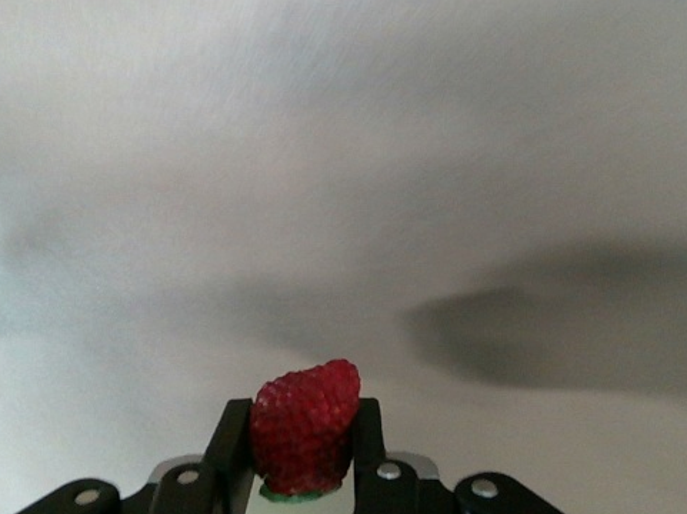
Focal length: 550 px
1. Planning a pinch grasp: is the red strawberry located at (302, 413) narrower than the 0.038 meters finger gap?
yes
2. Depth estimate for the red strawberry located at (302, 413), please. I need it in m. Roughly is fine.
0.14
